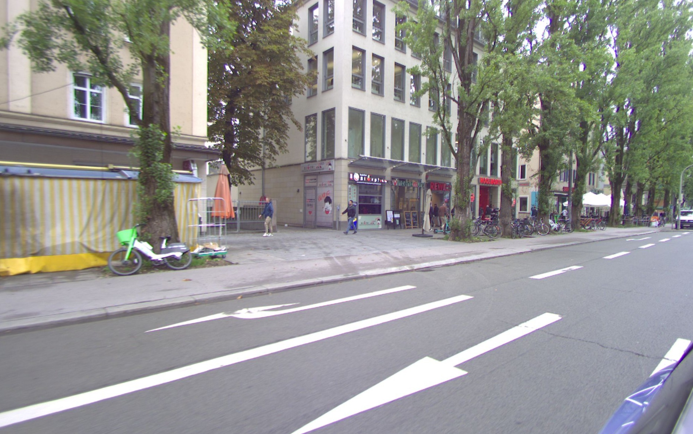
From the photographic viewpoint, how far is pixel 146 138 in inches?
341

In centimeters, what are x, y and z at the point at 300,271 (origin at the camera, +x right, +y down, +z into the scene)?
(-107, 124, 868)

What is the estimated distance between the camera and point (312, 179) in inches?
957

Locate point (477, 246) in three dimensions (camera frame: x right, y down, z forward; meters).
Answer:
(5.31, 1.14, 15.15)

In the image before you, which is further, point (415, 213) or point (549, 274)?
point (415, 213)

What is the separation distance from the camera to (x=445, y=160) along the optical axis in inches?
1173

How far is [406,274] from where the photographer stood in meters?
9.22

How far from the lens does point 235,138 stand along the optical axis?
2454cm

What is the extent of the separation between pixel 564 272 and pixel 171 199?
10.0m

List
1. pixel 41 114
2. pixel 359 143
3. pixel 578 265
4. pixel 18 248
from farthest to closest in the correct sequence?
pixel 359 143
pixel 41 114
pixel 578 265
pixel 18 248

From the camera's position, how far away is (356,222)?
2278 centimetres

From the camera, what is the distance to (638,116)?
3514 centimetres

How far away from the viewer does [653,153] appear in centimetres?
3870

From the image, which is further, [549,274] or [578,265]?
[578,265]

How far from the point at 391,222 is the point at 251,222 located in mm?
9095

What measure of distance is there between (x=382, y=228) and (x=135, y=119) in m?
17.2

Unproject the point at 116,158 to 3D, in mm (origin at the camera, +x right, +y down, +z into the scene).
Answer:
(-8948, -2194, 14243)

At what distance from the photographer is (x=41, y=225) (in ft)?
25.7

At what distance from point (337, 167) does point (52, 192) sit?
15.5 metres

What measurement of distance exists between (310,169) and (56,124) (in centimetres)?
1364

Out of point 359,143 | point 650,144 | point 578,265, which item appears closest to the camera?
point 578,265

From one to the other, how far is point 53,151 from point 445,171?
24197 millimetres

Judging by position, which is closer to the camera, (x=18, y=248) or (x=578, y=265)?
(x=18, y=248)
